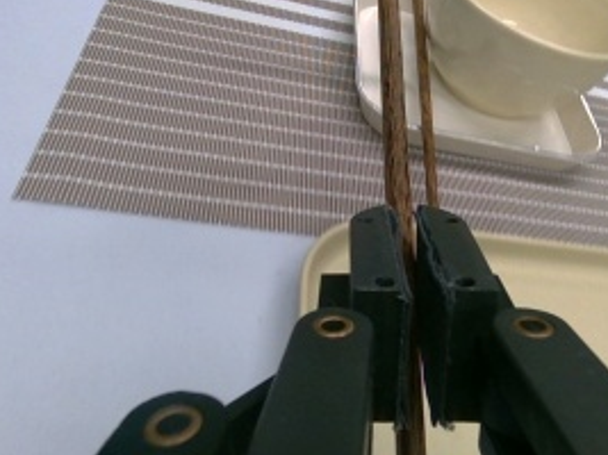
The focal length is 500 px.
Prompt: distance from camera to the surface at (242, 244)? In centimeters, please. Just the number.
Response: 20.7

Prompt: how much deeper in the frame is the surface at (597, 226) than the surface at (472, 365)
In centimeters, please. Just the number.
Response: 17.9

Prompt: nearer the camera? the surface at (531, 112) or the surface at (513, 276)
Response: surface at (513, 276)

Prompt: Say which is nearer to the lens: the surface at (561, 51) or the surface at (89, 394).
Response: surface at (89, 394)

